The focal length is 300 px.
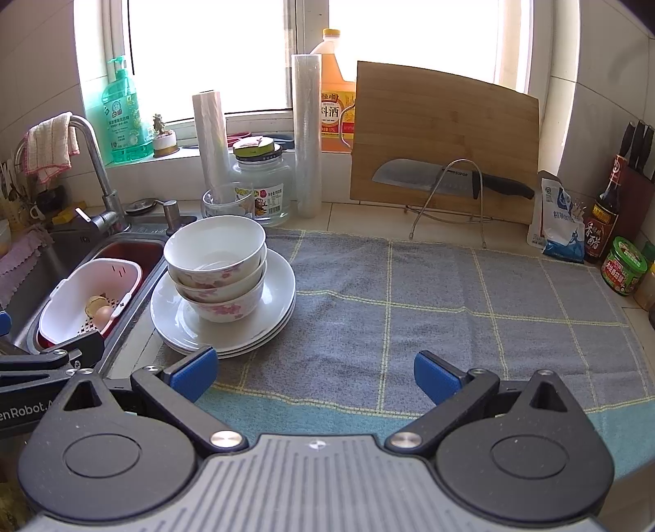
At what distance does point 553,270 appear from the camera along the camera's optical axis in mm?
432

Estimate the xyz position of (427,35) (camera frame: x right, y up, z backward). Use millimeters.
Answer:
(241, 531, -468)

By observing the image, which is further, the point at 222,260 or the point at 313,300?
the point at 313,300

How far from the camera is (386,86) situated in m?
0.42

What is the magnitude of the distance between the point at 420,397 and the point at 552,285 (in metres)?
0.34

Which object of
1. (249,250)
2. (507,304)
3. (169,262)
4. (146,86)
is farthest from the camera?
(146,86)

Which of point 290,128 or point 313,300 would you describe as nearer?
point 313,300

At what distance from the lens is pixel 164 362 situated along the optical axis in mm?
308

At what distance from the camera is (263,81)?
1.933ft

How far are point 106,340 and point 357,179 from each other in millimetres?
457

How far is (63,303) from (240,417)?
0.43 m

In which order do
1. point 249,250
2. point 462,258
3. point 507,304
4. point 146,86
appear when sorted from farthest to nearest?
point 146,86 → point 462,258 → point 507,304 → point 249,250

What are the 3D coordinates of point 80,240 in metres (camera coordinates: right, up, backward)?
(-0.627, 0.106, -0.625)

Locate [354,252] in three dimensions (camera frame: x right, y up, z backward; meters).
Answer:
(0.059, 0.042, -0.465)

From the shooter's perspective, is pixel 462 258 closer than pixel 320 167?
Yes

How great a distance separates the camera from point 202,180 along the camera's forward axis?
60.1cm

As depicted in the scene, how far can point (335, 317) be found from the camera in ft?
1.21

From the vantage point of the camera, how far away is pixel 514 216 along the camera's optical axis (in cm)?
45.8

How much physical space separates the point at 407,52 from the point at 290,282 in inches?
22.23

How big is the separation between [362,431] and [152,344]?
26.7cm

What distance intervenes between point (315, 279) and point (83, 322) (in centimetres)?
44.7

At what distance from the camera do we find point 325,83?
0.46 m

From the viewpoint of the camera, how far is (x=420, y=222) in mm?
541
